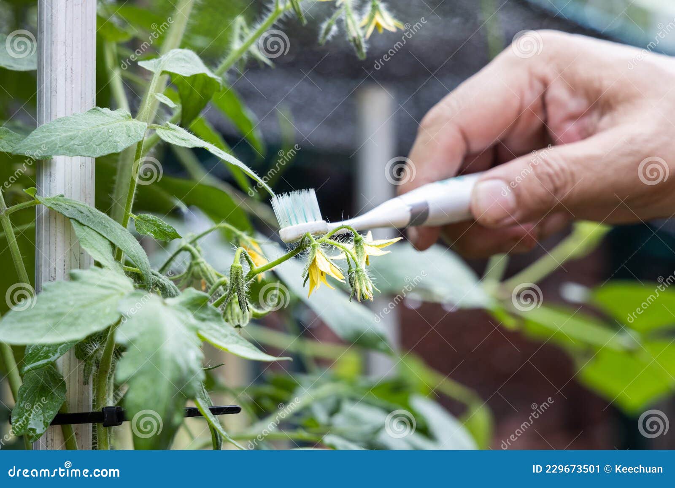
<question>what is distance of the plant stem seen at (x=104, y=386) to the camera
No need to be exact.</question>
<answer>0.32 metres.</answer>
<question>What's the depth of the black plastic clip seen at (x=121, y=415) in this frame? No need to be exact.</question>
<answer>0.30 metres.</answer>
